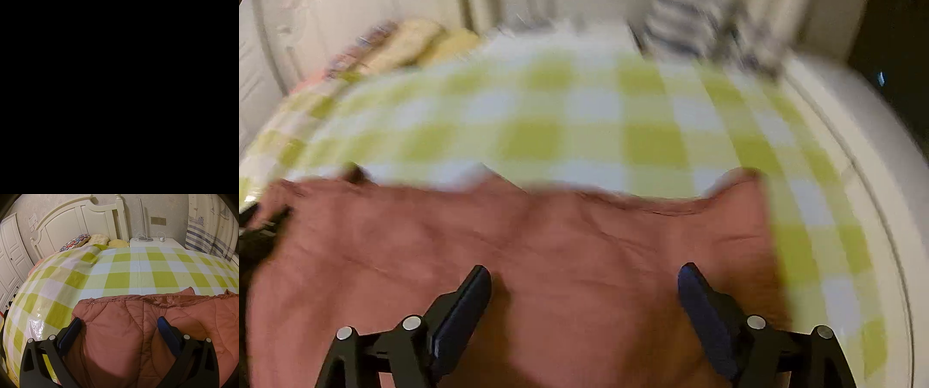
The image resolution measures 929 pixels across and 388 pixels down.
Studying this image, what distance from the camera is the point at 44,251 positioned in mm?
1046

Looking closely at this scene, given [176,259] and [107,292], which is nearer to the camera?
[107,292]

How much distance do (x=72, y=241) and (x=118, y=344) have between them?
963 millimetres

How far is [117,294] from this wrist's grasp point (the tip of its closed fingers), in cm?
7.1

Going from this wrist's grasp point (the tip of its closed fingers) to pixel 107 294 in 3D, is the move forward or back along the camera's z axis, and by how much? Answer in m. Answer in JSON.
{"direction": "forward", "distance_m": 0.069}

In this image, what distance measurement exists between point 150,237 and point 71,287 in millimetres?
988

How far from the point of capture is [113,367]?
0.08m

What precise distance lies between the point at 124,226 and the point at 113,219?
135 millimetres

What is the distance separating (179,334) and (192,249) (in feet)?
2.94

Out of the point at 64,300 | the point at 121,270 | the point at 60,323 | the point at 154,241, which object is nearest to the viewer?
the point at 60,323

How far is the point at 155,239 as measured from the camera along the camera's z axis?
795mm

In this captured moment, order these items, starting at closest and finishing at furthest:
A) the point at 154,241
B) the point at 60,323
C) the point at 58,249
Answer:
the point at 60,323, the point at 154,241, the point at 58,249

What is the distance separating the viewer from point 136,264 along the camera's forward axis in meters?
0.27

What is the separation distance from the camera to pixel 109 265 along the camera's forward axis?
0.28m

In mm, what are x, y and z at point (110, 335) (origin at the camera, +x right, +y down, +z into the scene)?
(-10, 51, 101)

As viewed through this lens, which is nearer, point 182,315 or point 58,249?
point 182,315

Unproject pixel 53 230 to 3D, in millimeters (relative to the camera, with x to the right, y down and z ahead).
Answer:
(-873, -835, 791)

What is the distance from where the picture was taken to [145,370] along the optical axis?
7.5 cm

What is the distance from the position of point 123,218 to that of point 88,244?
0.45 metres

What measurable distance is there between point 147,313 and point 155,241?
88.4 centimetres

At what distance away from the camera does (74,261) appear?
26.7cm

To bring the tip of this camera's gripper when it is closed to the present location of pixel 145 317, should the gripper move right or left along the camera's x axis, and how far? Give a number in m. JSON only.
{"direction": "right", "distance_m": 0.034}

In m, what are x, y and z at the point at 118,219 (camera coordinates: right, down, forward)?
(-0.009, -0.756, 0.735)

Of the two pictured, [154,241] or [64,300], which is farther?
[154,241]

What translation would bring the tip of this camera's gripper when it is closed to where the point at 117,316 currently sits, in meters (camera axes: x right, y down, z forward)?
(-0.002, -0.004, -0.016)

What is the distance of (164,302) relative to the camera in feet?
0.42

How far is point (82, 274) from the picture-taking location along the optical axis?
0.26 metres
